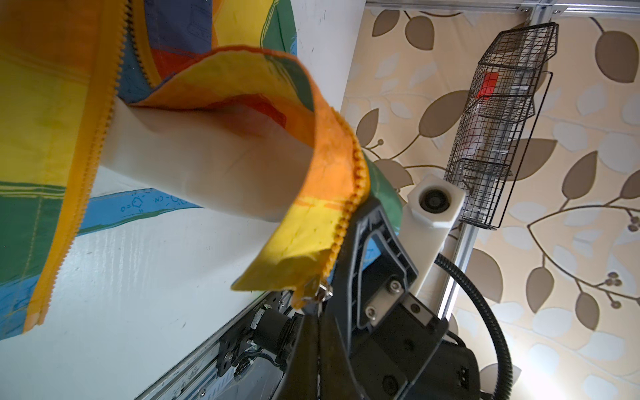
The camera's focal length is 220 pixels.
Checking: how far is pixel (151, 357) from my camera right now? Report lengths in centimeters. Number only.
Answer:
23.4
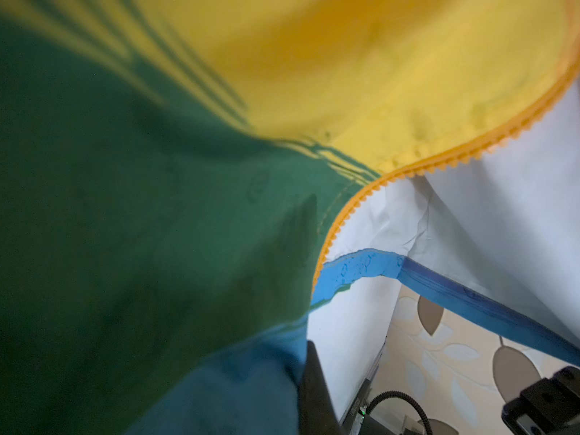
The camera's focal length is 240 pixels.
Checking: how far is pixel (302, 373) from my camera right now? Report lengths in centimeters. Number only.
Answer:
7.4
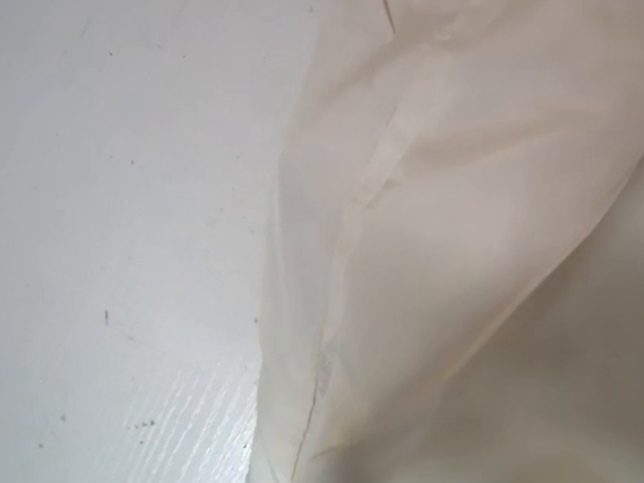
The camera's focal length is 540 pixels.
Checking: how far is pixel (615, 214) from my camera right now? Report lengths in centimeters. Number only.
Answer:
14.0
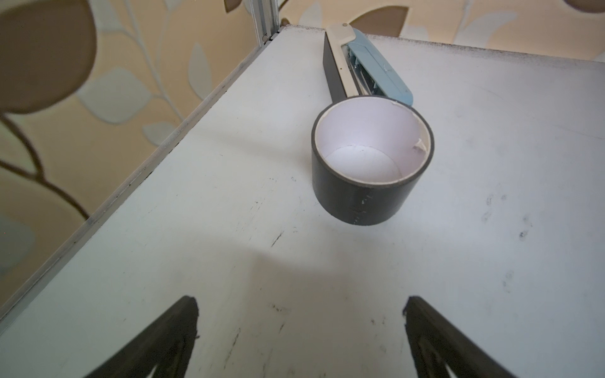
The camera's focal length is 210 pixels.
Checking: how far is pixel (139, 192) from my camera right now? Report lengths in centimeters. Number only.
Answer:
19.4
